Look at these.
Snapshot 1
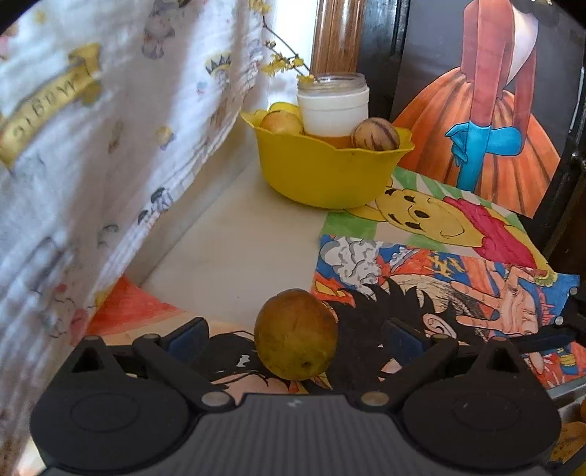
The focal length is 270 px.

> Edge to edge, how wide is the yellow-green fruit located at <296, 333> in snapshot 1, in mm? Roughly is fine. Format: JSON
{"estimate_mm": 50}
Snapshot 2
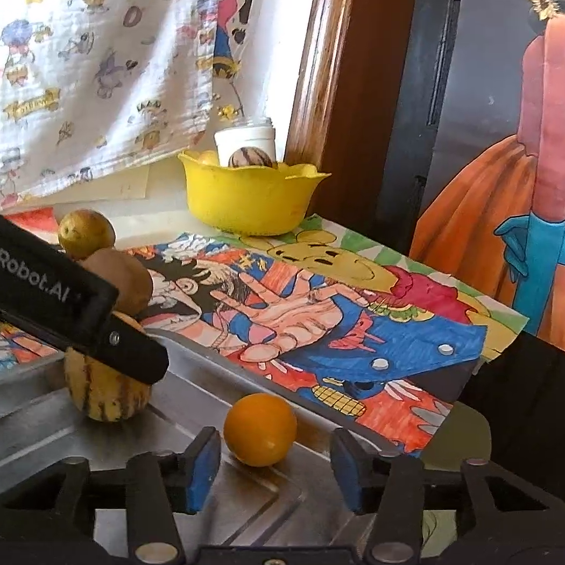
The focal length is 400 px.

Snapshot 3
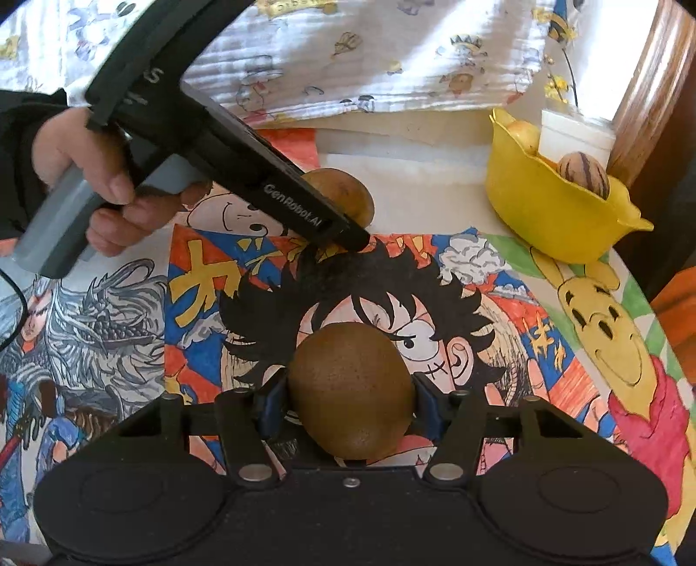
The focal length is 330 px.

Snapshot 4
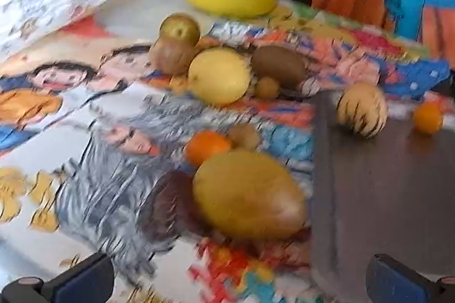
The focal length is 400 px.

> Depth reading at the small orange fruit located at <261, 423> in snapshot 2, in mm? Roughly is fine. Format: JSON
{"estimate_mm": 169}
